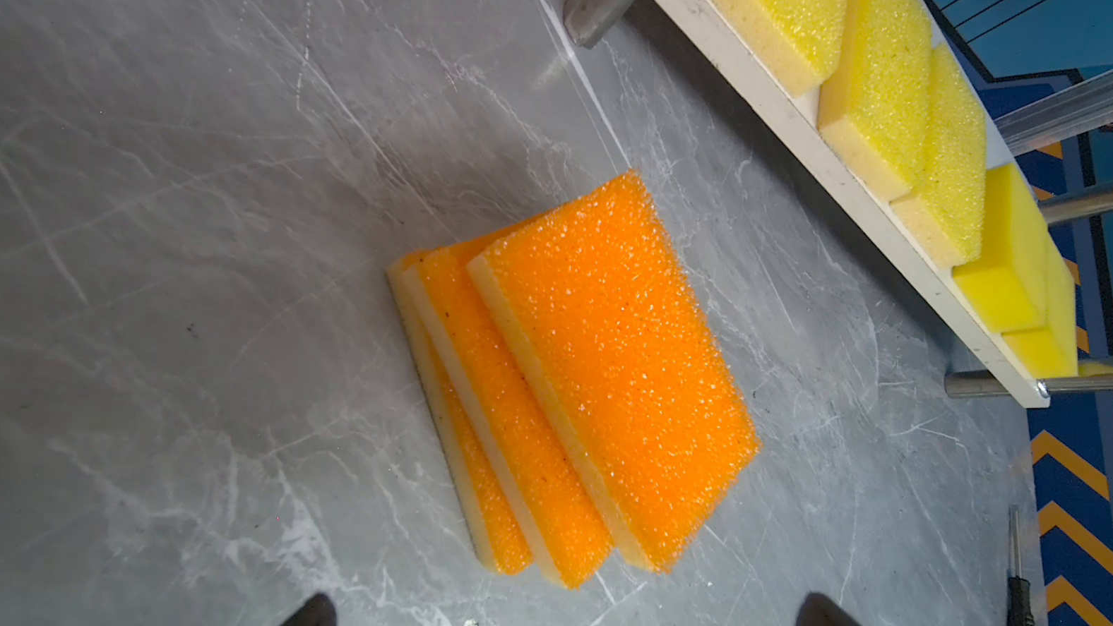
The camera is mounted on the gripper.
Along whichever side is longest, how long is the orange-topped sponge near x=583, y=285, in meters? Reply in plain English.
The physical length of the orange-topped sponge near x=583, y=285 comes to roughly 0.113 m.
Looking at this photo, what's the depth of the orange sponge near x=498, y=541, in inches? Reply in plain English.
In this image, the depth of the orange sponge near x=498, y=541 is roughly 6.9 in.
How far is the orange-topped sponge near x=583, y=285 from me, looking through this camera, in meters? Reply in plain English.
The z-distance from the camera to the orange-topped sponge near x=583, y=285 is 0.153 m.
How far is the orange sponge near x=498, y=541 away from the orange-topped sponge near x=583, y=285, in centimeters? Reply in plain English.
The 3D distance between the orange sponge near x=498, y=541 and the orange-topped sponge near x=583, y=285 comes to 9.3 cm.
